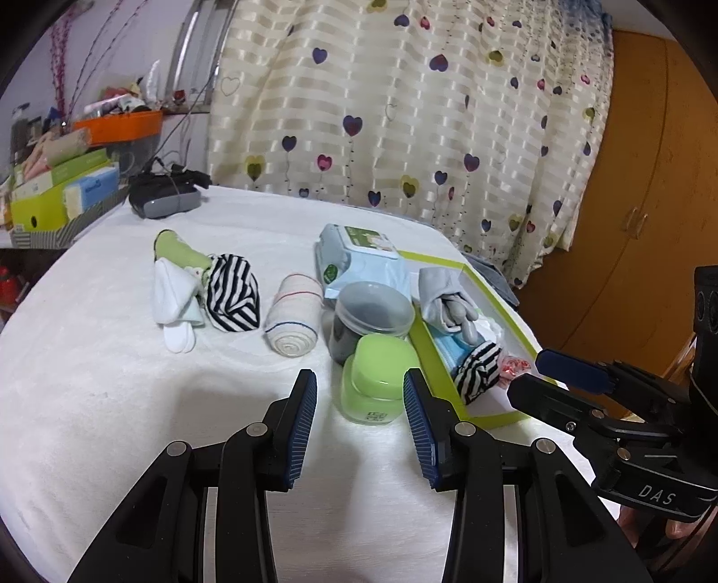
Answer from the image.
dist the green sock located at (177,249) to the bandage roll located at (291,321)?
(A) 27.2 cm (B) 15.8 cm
B
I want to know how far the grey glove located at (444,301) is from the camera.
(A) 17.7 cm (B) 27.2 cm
B
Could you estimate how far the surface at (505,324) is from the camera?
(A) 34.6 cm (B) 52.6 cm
A
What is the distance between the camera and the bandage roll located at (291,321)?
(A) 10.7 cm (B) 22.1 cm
B
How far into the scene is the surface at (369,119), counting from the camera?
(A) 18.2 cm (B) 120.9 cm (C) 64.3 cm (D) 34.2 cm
C
